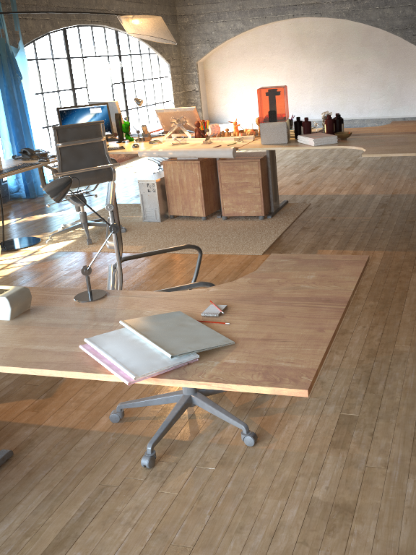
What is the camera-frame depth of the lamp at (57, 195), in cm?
206.7
